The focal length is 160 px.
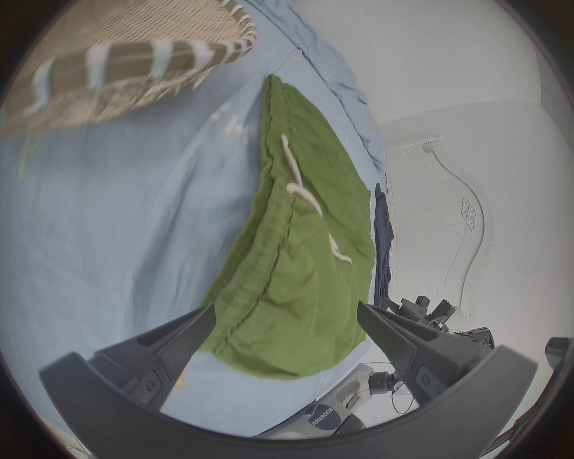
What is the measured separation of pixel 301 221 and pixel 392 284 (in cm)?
99.3

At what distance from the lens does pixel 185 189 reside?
0.109 m

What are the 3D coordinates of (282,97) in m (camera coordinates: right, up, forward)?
(-0.005, 0.186, 0.179)

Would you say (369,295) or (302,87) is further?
(369,295)

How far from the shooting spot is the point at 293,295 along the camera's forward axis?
134 millimetres

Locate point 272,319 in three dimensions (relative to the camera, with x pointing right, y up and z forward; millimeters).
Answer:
(-12, -78, 122)

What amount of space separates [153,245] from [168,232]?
1.5 centimetres

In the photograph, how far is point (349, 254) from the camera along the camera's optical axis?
1.054ft

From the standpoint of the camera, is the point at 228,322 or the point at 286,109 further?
the point at 286,109

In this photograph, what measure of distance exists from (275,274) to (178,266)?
77mm

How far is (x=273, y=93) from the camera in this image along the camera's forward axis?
0.167 metres

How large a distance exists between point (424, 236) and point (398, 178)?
19.75 inches

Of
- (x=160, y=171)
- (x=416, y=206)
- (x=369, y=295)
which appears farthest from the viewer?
(x=416, y=206)

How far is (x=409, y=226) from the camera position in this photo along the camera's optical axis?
2.832ft

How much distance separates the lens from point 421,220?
2.667 ft

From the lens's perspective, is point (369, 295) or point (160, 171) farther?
point (369, 295)

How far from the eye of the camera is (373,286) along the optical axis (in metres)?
0.513

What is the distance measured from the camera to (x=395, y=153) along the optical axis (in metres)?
1.085

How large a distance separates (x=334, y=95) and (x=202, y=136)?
23.11 inches

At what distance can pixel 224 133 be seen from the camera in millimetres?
134

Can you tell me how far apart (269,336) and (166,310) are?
8.8 cm

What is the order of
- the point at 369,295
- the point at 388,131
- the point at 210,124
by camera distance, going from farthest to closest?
the point at 388,131
the point at 369,295
the point at 210,124

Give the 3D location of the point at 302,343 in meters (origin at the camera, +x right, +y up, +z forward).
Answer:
(0.018, -0.128, 0.150)
